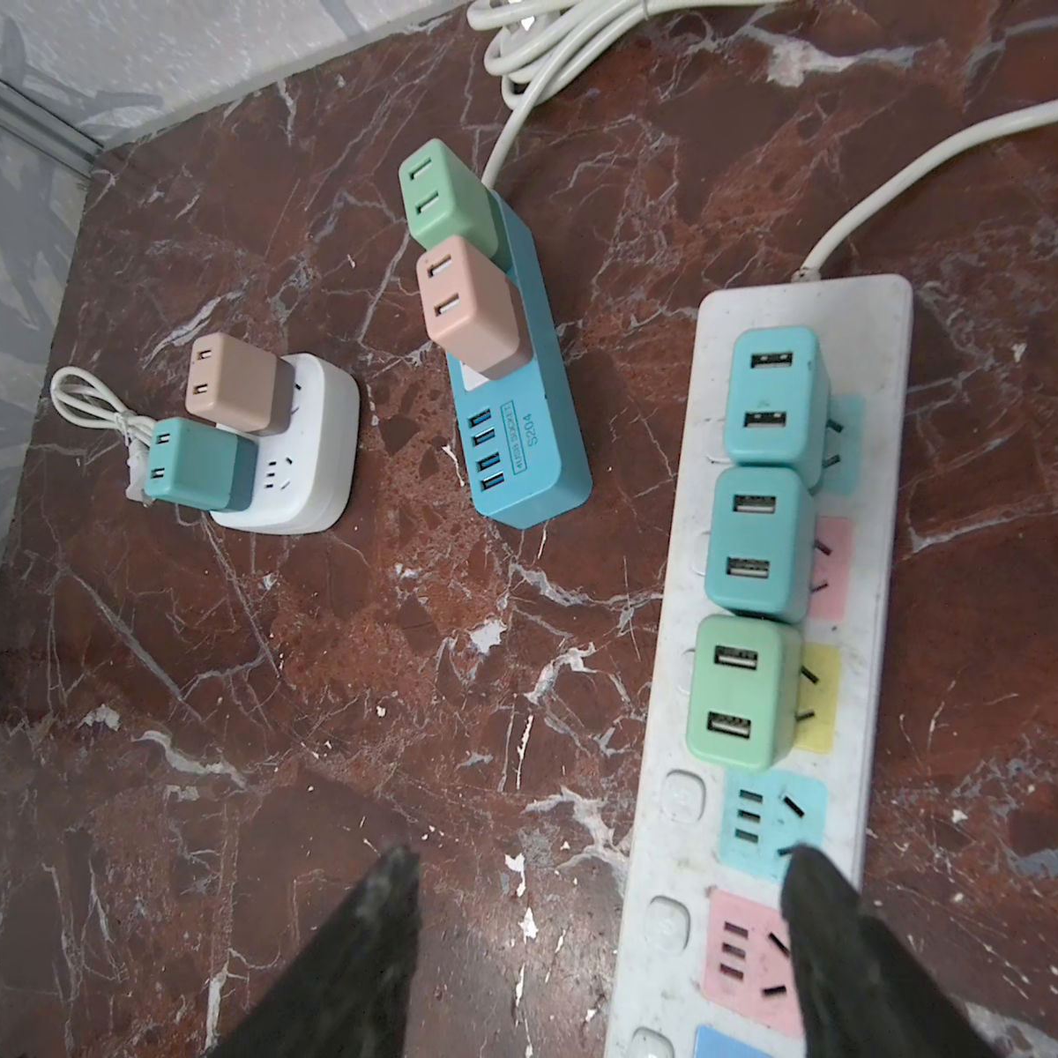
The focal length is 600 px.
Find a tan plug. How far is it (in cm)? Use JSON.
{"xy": [234, 380], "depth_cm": 32.0}
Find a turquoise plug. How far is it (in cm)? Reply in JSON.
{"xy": [200, 464], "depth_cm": 32.8}
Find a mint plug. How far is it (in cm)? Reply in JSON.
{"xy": [447, 197], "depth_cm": 25.6}
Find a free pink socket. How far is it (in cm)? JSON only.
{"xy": [745, 953], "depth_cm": 20.3}
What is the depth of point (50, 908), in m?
0.43
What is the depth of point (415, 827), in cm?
30.6
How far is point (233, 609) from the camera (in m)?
0.39
